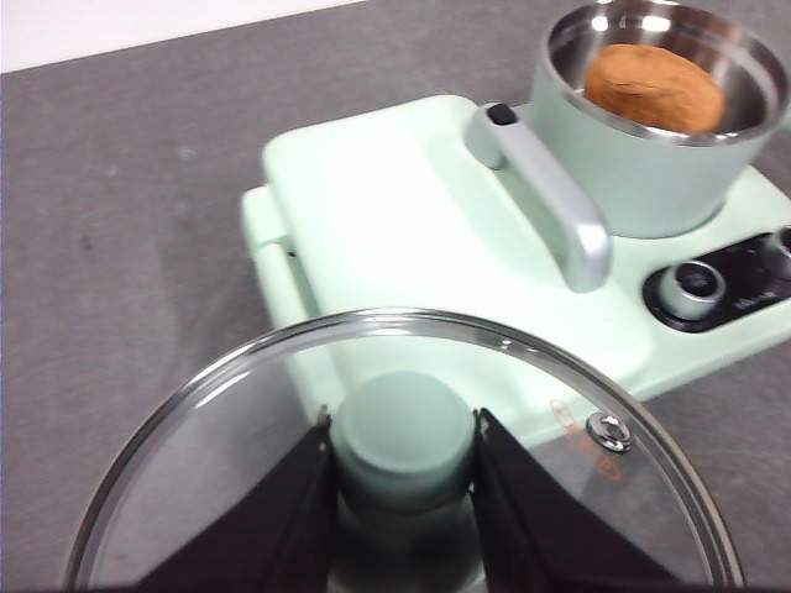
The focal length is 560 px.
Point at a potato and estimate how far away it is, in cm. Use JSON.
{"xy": [654, 88], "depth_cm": 35.6}
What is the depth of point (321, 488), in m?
0.093
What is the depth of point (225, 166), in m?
0.506
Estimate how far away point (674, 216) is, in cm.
37.5
